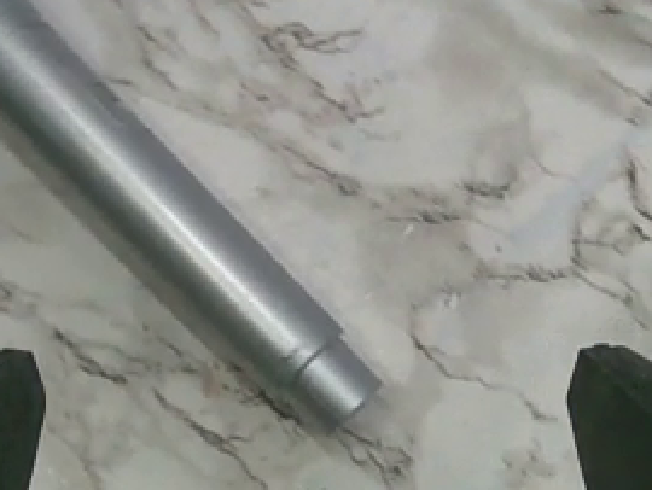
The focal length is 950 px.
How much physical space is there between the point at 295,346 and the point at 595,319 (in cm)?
10.3

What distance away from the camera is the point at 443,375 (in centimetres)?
31.1

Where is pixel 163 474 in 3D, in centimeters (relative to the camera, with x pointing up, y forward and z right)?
(-7.4, 30.5, -5.2)

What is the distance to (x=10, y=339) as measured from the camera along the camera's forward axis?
319 mm

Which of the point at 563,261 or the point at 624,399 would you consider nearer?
the point at 624,399

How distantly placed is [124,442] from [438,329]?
4.29 inches

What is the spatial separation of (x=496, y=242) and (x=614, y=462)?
197 mm

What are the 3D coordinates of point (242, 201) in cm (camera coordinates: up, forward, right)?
(1.5, 32.9, -2.9)

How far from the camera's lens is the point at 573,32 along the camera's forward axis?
1.127 feet

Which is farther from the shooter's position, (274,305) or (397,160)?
(397,160)

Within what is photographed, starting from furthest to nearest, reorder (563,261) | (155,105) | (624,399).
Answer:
(155,105), (563,261), (624,399)

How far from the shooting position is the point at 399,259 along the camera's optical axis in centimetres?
32.2

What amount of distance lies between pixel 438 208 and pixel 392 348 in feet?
0.168

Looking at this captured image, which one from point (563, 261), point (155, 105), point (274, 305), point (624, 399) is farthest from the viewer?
point (155, 105)

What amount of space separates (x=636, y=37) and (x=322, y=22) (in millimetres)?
114

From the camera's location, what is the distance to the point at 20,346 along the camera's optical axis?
0.318 metres

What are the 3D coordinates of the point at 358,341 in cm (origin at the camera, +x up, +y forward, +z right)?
(-3.2, 31.5, 1.1)

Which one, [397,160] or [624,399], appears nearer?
[624,399]

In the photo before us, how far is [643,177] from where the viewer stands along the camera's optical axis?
1.074 feet

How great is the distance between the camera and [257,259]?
11.65 inches

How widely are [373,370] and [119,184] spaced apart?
9.8 cm

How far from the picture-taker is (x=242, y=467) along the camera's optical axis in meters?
0.305

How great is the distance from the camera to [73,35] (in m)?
0.349
